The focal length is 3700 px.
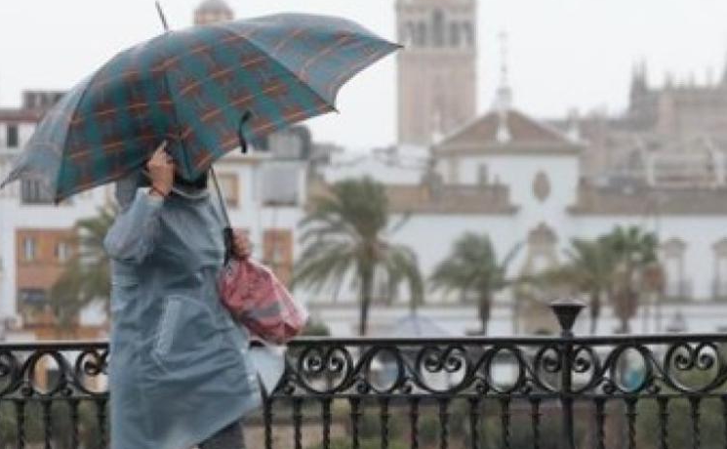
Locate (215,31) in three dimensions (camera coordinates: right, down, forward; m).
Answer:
(-0.44, -0.57, 10.92)

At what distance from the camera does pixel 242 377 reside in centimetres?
1086

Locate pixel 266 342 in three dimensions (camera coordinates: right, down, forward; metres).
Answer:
(-0.29, 0.35, 11.06)

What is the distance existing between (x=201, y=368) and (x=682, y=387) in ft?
7.11

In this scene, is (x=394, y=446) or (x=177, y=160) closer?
(x=177, y=160)

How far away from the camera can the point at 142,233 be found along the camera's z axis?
10660mm

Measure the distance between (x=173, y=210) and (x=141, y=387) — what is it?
0.53m

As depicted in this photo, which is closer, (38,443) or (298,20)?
(298,20)

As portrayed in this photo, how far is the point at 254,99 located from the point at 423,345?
1982 mm

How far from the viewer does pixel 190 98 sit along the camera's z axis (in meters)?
10.8

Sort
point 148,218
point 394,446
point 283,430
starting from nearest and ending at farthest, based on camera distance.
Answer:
1. point 148,218
2. point 394,446
3. point 283,430

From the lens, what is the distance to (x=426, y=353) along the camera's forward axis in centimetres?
1268

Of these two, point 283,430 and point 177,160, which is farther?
point 283,430

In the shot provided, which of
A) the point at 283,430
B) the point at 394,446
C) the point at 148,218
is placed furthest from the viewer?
the point at 283,430

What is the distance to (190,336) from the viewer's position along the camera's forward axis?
10.8 metres

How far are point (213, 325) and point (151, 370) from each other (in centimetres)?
22

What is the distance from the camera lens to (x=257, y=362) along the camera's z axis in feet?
36.3

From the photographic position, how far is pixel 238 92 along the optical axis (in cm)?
1081

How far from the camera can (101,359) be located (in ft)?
42.4

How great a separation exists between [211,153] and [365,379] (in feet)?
7.98

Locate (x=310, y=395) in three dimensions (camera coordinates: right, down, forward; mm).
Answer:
(-183, 594, 12822)

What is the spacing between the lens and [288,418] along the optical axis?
193ft

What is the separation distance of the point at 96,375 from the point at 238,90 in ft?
8.05
